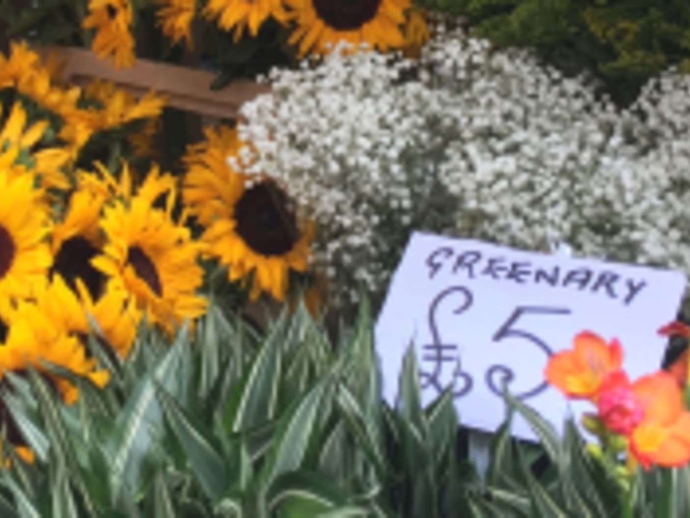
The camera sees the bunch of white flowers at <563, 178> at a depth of 7 feet.
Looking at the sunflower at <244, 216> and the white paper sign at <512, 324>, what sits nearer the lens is the white paper sign.
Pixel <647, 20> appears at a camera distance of 7 feet.
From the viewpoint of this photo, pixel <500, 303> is 6 feet away.
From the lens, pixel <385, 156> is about 7 feet away.
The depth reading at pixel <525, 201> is 7 feet.
